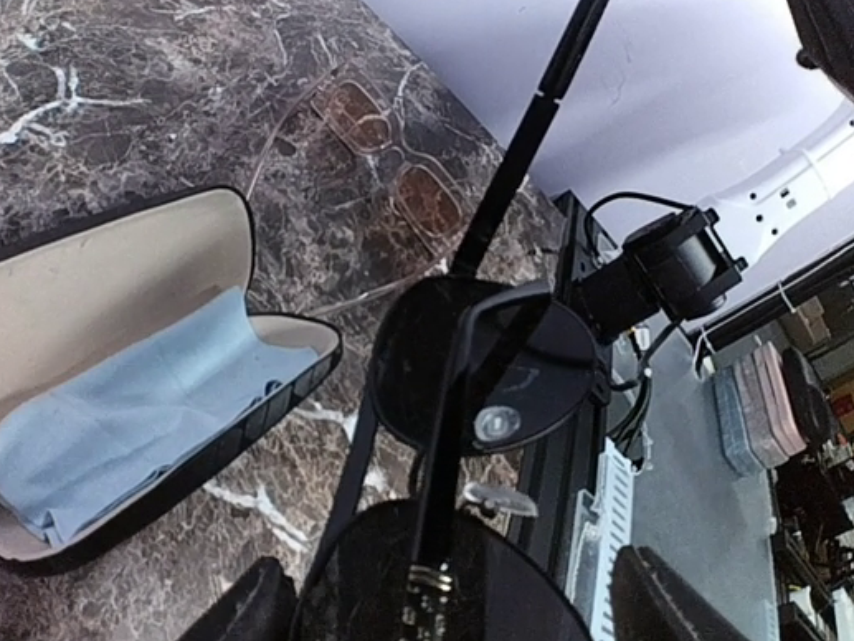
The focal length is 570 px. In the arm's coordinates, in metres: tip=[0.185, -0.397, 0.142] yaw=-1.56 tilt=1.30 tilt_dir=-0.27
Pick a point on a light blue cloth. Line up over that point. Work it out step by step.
Light blue cloth: at (85, 445)
Spot straight below the gripper: (457, 582)
Error right in the image ≈ -0.058 m
Error up in the image ≈ 0.041 m
Image right, in the arm's axes = (cos(yaw), sin(yaw)) = (cos(-1.56), sin(-1.56)) = (0.011, -1.000)
Image up, in the arm's axes = (-sin(yaw), cos(yaw)) = (1.000, 0.011)
Move = error right * image right + error up * image up = -0.058 * (0.011, -1.000) + 0.041 * (1.000, 0.011) = (0.040, 0.058) m
Target = tip + move = (0.185, -0.397) + (0.040, 0.058) = (0.225, -0.339) m
Length of the move = sqrt(0.040^2 + 0.058^2) = 0.070 m
Lined up before moving (within 0.02 m)? 0.070 >= 0.02, so no
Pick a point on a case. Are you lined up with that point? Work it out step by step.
Case: at (22, 321)
Spot straight below the gripper: (457, 582)
Error right in the image ≈ -0.092 m
Error up in the image ≈ 0.069 m
Image right, in the arm's axes = (cos(yaw), sin(yaw)) = (cos(-1.56), sin(-1.56)) = (0.011, -1.000)
Image up, in the arm's axes = (-sin(yaw), cos(yaw)) = (1.000, 0.011)
Move = error right * image right + error up * image up = -0.092 * (0.011, -1.000) + 0.069 * (1.000, 0.011) = (0.068, 0.093) m
Target = tip + move = (0.185, -0.397) + (0.068, 0.093) = (0.253, -0.304) m
Length of the move = sqrt(0.068^2 + 0.093^2) = 0.115 m
Lined up (within 0.02 m)? 0.115 >= 0.02, so no
